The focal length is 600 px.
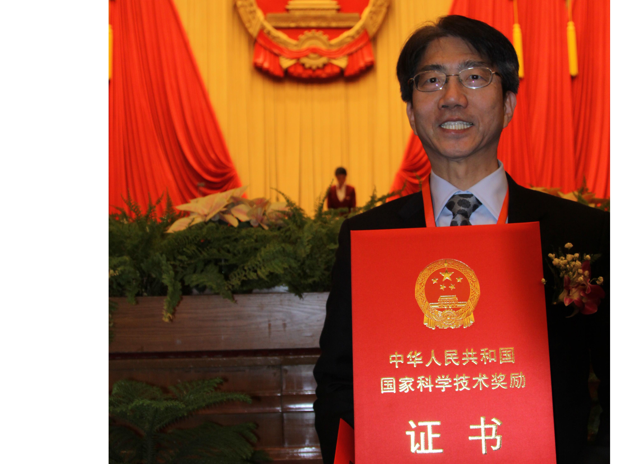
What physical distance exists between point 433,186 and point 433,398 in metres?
0.48

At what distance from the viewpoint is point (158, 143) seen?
6.44 meters

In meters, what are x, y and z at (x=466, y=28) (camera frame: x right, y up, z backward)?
(0.27, 0.35, -1.02)

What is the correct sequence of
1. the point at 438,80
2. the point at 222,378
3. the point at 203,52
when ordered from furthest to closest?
the point at 203,52 > the point at 222,378 > the point at 438,80

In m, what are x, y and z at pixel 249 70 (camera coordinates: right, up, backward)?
(-0.67, 1.84, -6.88)

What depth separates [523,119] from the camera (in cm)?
566

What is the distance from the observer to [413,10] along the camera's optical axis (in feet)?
21.5

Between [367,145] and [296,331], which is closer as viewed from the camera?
[296,331]

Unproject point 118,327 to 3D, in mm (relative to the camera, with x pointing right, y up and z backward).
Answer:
(-520, -261, -1688)

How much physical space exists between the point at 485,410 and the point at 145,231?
135cm

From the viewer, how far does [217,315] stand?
5.51ft

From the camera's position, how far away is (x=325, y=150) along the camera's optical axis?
6951 mm

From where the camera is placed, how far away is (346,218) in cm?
192

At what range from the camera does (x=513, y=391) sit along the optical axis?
0.72 meters

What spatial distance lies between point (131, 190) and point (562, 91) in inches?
177

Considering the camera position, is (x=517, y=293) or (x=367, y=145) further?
(x=367, y=145)

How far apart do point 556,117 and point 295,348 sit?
16.0ft

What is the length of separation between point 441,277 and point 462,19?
53cm

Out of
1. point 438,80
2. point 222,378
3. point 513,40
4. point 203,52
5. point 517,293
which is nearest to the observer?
point 517,293

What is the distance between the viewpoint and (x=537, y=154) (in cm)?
565

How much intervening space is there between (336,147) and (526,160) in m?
2.22

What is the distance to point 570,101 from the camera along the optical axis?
5.57 metres
